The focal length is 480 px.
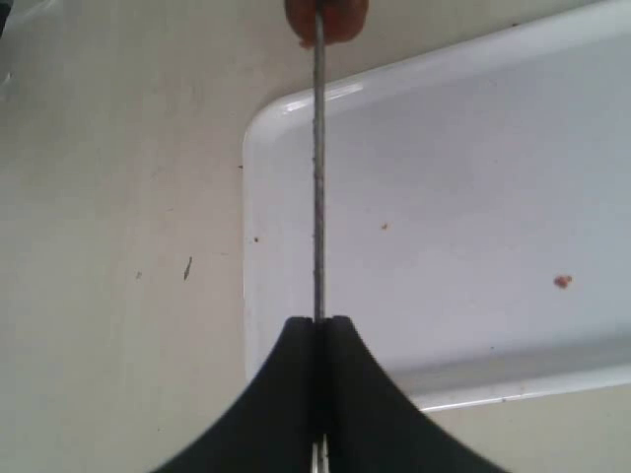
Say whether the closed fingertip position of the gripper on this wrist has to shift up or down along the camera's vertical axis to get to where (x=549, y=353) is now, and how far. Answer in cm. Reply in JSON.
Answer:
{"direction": "down", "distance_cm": 2.2}

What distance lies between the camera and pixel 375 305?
23.5cm

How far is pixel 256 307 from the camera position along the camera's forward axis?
254 millimetres

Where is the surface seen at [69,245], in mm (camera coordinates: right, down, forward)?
(-161, 19, 323)

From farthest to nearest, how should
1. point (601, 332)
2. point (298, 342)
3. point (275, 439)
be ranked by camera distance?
point (601, 332) → point (298, 342) → point (275, 439)

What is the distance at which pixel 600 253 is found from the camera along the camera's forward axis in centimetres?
21.3

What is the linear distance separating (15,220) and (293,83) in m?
0.223

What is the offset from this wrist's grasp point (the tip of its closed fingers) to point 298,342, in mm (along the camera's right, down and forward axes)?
(-5, -8, -20)

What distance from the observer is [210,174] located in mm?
311

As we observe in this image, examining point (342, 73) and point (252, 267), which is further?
point (342, 73)

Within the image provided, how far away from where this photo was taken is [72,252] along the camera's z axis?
31.9 cm

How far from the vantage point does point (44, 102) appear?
16.14 inches

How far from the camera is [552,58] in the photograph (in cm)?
26.7

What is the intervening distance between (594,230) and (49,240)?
1.061 feet

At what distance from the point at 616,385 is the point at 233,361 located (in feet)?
0.551

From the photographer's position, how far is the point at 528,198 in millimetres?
235

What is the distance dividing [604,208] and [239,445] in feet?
0.696

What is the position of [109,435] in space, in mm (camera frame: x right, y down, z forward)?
(-104, 111, 250)

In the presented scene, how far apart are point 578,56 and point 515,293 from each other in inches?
5.44

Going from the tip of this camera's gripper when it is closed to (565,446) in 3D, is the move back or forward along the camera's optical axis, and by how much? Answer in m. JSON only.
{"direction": "forward", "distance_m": 0.065}

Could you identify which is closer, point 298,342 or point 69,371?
point 298,342

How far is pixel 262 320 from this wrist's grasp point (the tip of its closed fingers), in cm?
13.4

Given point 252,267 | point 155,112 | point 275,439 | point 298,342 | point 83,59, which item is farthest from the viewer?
point 83,59

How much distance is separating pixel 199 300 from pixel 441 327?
13.1 centimetres

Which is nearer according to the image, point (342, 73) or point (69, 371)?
point (69, 371)

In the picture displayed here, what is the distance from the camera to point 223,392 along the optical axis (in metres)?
0.240

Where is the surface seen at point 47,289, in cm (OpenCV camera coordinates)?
(-16.8, 4.6, 31.1)
